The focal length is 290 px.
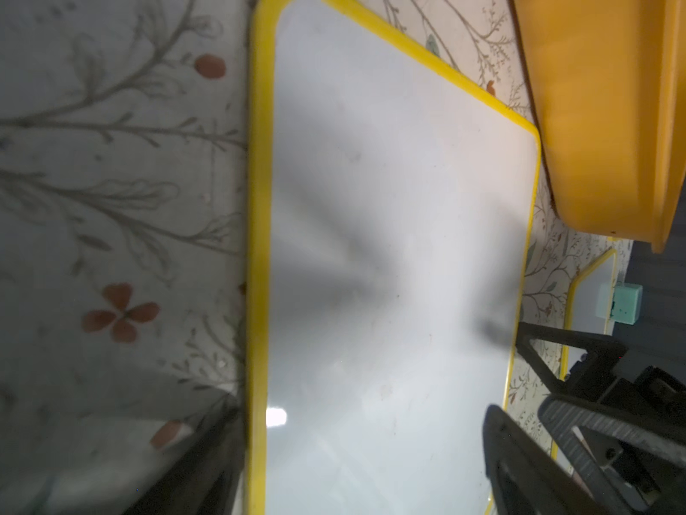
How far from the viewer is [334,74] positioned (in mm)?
101

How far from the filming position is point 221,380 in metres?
0.09

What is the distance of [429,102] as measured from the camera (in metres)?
0.13

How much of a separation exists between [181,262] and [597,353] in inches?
10.81

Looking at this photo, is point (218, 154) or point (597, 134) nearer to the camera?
point (218, 154)

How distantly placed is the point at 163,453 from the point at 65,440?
0.91 inches

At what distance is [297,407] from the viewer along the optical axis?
4.39 inches

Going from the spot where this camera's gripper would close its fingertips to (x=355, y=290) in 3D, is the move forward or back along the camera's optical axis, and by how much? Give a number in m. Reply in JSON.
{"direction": "forward", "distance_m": 0.026}

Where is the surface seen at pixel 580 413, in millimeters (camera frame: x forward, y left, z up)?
(127, -110, -68)

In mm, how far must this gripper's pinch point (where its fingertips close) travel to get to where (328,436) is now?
36

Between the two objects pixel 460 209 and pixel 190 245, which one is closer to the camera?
pixel 190 245

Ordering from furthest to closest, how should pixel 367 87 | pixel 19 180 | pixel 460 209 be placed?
pixel 460 209, pixel 367 87, pixel 19 180

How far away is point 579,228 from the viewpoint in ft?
0.78

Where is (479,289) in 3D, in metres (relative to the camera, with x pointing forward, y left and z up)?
(0.181, -0.089, -0.019)

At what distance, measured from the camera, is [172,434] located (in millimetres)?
88

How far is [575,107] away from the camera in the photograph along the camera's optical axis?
0.546 feet

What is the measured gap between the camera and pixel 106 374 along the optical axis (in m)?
0.08

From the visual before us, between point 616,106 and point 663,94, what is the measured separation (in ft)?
0.07

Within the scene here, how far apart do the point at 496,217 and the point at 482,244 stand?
22 mm

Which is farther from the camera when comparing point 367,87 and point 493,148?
point 493,148

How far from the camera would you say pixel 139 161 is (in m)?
0.07

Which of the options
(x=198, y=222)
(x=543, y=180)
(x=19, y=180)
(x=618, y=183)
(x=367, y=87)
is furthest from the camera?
(x=543, y=180)

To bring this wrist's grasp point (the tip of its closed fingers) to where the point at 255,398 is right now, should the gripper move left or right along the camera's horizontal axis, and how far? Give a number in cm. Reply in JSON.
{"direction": "left", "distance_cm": 3.5}

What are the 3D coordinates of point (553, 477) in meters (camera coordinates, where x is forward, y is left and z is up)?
(0.063, -0.048, -0.047)

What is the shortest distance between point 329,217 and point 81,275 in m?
0.07

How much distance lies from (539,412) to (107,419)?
0.17 meters

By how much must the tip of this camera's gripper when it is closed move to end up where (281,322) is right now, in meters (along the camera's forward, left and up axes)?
(0.008, 0.028, 0.029)
